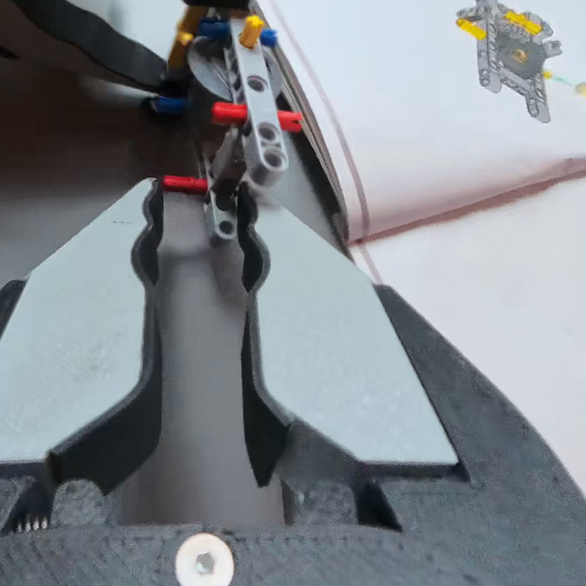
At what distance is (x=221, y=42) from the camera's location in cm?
13.0

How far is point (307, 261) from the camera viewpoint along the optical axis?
103mm

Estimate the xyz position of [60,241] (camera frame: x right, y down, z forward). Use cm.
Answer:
(-8.1, -1.8, 15.6)

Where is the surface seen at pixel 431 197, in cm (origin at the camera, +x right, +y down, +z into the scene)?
(4.3, -3.3, 16.8)

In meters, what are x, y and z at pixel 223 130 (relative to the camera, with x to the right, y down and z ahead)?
(-0.023, -0.052, 0.146)

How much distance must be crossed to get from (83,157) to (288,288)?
11.2 centimetres

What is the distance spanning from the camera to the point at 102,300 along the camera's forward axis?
0.09 metres

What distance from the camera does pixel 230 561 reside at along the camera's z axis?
5.4cm

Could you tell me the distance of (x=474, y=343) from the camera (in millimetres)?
170

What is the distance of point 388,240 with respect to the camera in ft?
0.56

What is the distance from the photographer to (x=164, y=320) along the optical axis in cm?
15.7

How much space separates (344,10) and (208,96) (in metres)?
0.09

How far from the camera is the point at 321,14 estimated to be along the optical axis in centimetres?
17.8

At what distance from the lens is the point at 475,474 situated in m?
0.07
